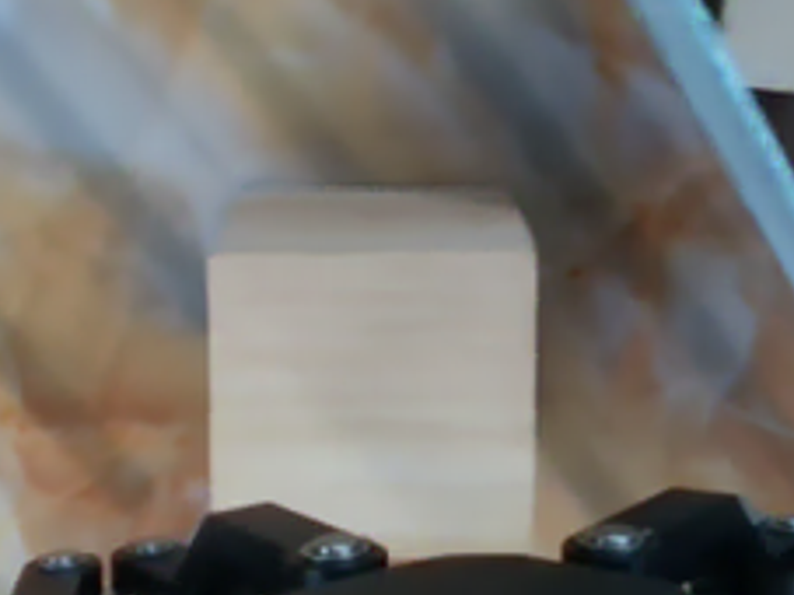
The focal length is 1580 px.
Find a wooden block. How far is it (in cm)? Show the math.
Position in the image: (369, 281)
Opposite edges: (211, 372), (533, 372)
Size in pixels = 533 - 211 = 322 px
Physical size ~ 5.9 cm
Distance = focal length * physical size / size in pixels = 1580 * 5.9 / 322 = 29.0 cm
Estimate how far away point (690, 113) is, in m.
0.347
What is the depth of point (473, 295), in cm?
28.7
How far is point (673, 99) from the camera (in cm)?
34.6
